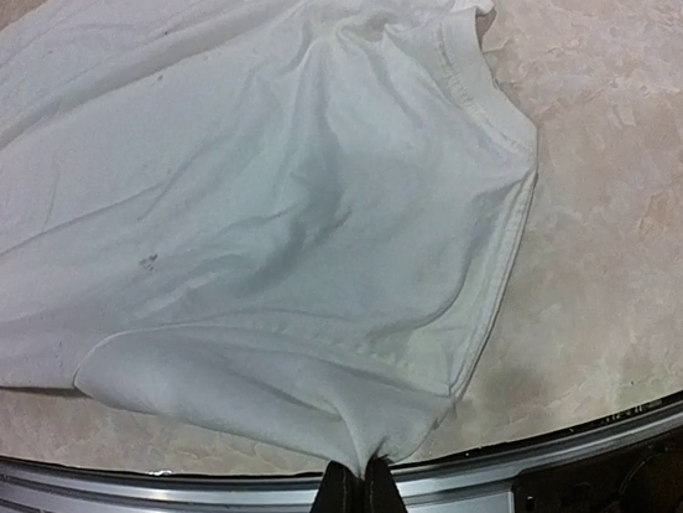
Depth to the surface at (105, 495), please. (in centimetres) 26.3 cm.
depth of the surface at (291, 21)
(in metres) 0.279 m.
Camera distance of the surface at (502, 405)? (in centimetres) 22.9 cm.
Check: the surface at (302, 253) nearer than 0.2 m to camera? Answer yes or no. No.
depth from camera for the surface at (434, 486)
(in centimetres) 22.9 cm.
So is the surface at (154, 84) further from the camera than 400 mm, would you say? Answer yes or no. No.
